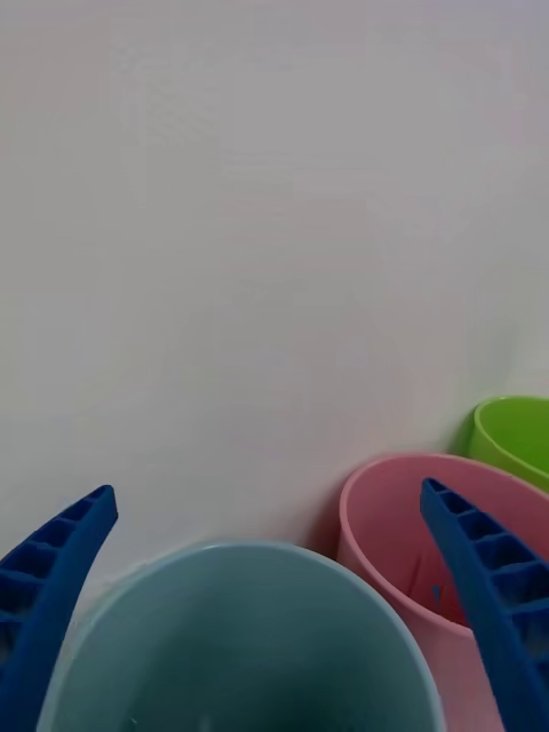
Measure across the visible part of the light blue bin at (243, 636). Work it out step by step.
Real size: about 15.8 cm
Edges: (79, 637), (411, 637)
Apparent size = 411 - 79 = 332 px
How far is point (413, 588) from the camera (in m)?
0.387
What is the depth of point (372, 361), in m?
0.316
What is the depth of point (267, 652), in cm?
27.9
